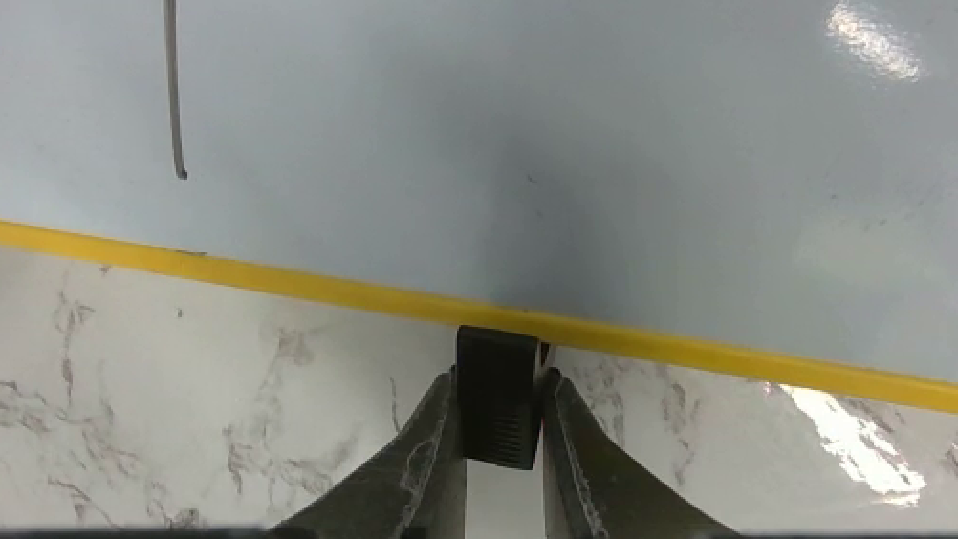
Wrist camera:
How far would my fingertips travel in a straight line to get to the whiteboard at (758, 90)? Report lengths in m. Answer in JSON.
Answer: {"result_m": 0.077}
